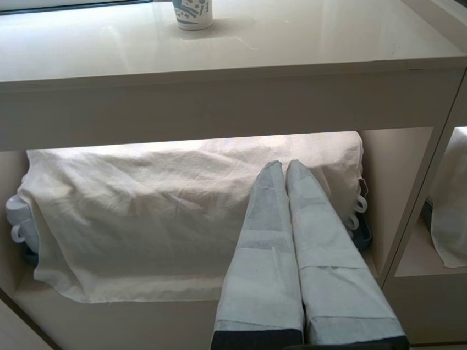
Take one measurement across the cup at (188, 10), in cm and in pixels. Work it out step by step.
Real span ~ 5.3 cm
Edge pixels: (175, 10), (212, 10)
Apparent span = 212 - 175 = 37 px
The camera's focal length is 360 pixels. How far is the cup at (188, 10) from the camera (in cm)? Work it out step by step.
Distance = focal length * real span / apparent span = 360 * 5.3 / 37 = 51.6 cm
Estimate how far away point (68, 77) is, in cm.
42.3
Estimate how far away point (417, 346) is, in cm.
104.3
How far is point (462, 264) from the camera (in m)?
0.796
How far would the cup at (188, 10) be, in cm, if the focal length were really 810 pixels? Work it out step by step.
Distance = focal length * real span / apparent span = 810 * 5.3 / 37 = 116.0 cm
